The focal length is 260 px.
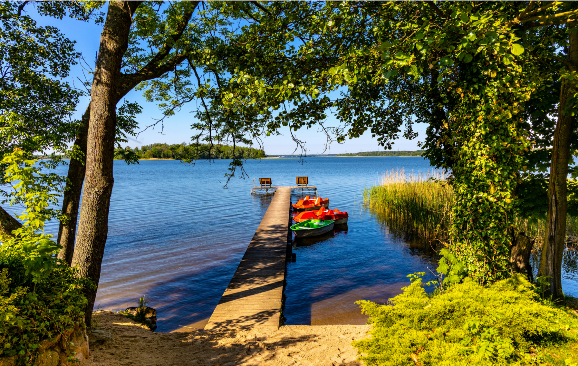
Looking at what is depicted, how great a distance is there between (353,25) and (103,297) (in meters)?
9.90

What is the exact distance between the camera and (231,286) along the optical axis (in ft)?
24.2

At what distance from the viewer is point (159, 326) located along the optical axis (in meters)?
6.76

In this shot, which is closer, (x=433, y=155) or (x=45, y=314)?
(x=45, y=314)

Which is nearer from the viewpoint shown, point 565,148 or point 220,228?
point 565,148

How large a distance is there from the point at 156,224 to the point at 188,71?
43.2ft

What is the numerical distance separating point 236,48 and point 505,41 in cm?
376

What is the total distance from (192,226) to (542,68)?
16.5 meters

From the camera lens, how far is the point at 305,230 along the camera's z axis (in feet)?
45.3

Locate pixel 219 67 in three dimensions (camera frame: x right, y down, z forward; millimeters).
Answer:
(-1448, -2420, 5516)

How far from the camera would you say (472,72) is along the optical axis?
4555mm

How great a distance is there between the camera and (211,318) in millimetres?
5891

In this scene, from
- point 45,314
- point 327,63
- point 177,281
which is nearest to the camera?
point 45,314

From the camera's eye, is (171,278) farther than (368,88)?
Yes

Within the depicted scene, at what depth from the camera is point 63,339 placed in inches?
123

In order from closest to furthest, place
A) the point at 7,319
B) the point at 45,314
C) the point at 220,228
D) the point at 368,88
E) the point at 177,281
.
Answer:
the point at 7,319 → the point at 45,314 → the point at 368,88 → the point at 177,281 → the point at 220,228

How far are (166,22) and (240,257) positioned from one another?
8.88 m

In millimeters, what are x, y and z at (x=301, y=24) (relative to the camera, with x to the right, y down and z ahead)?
(219, -2839, 4723)

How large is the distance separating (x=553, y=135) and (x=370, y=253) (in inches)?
314

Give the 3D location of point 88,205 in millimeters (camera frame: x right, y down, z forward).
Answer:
(-3293, 374, 4332)

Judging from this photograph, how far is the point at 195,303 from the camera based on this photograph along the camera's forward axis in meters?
8.02

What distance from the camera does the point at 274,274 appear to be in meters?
7.92

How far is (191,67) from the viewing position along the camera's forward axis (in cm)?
583
